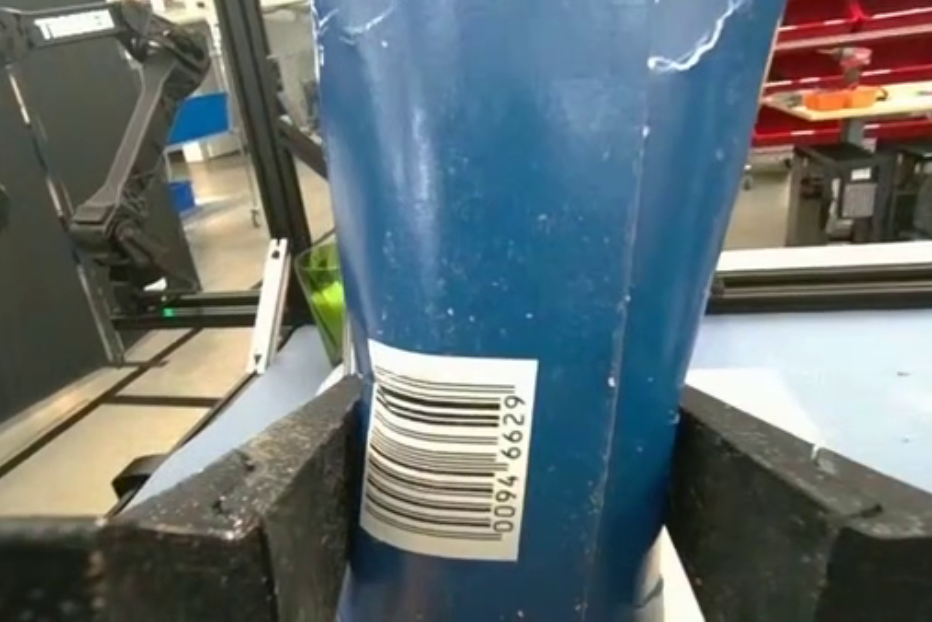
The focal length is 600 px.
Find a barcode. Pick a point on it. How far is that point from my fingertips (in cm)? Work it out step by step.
Where the fingertips would meet: at (500, 396), depth ≈ 10.9 cm
Barcode: at (442, 466), depth ≈ 7.9 cm
Forward = object depth - fingertip depth = 7.9 - 10.9 = -3.0 cm
Right of the fingertips ≈ -1.1 cm
Down from the fingertips ≈ 0.4 cm
Straight-line distance = √(forward² + right² + down²) = √((-3.0)² + (-1.1)² + 0.4²) = 3.2 cm
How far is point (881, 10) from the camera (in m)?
3.22
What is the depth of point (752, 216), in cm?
313.0
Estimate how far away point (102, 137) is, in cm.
279.8
